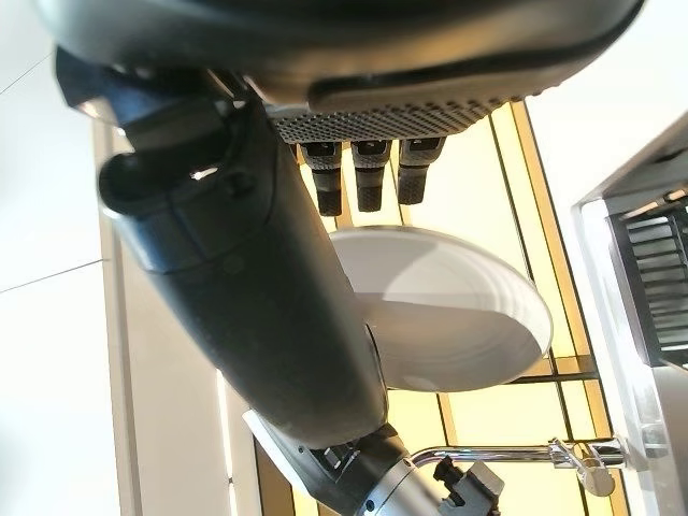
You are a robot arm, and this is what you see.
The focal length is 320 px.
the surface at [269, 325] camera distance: 6.3 cm
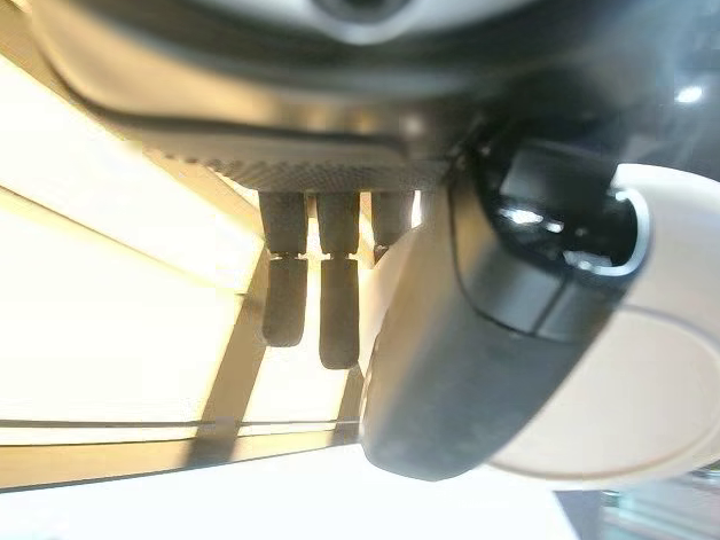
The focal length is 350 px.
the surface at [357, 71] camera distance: 4.7 cm
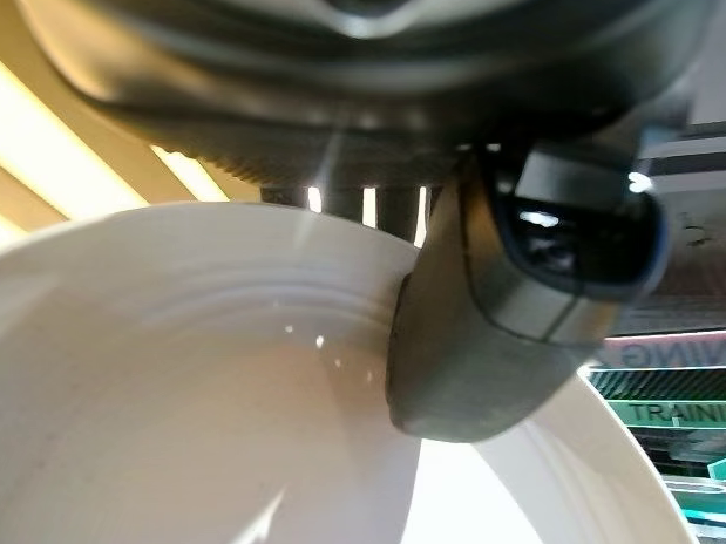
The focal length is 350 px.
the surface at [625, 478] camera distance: 8.5 cm
